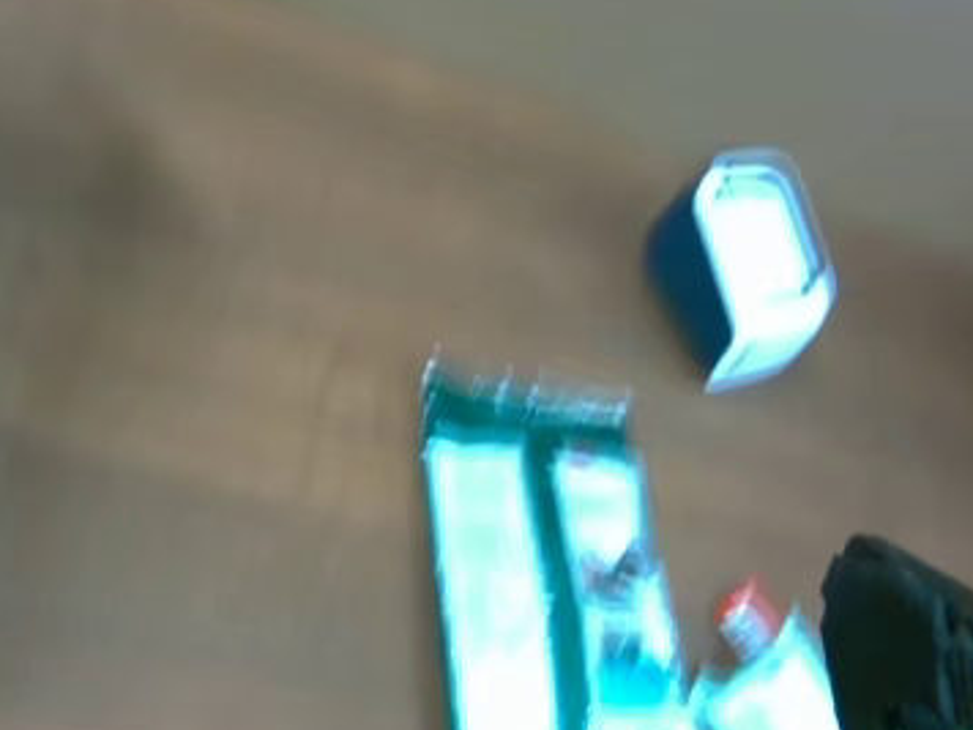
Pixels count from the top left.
Say how far the tool tip is from the green packet. 371 mm
